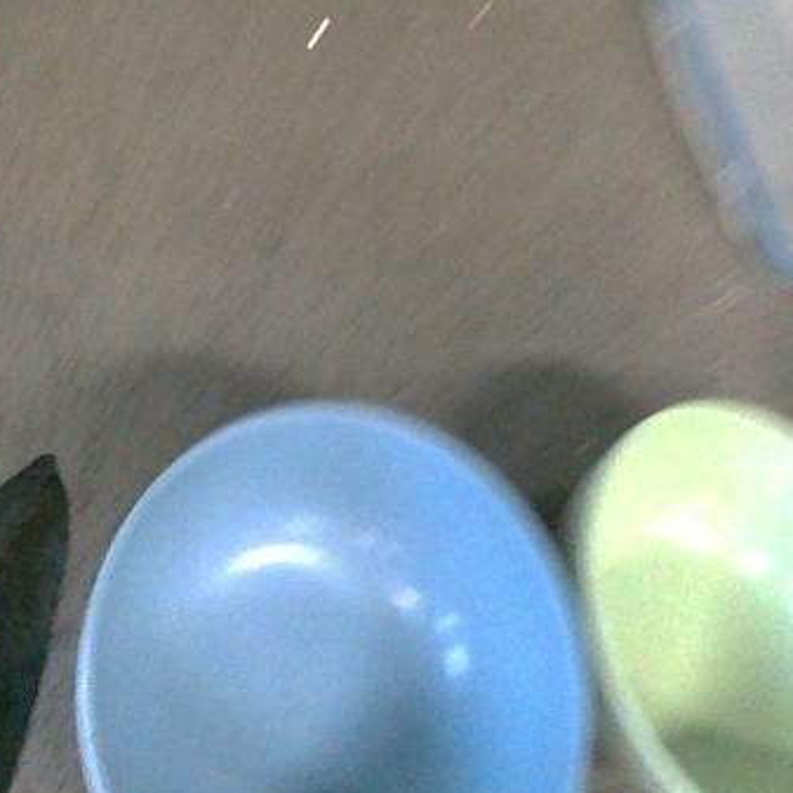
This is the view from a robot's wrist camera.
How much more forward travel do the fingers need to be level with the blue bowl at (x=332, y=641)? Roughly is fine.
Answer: The blue bowl at (x=332, y=641): 5 inches.
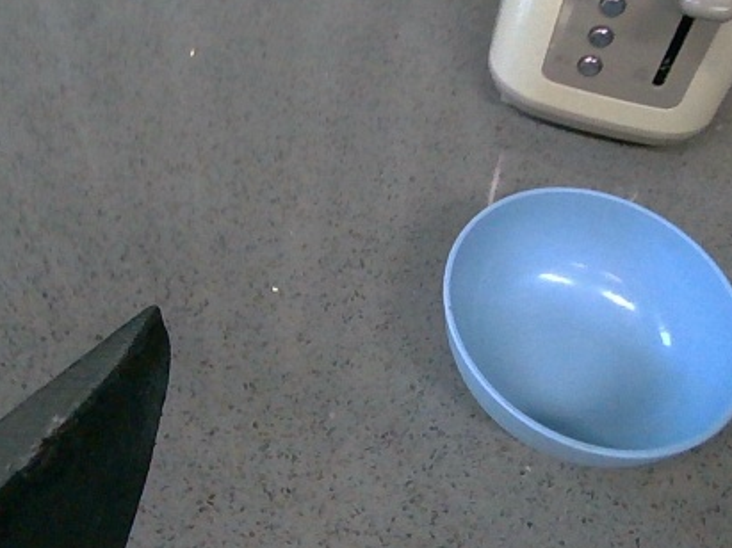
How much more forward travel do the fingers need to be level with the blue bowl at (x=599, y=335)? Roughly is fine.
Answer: The blue bowl at (x=599, y=335): 7 inches.
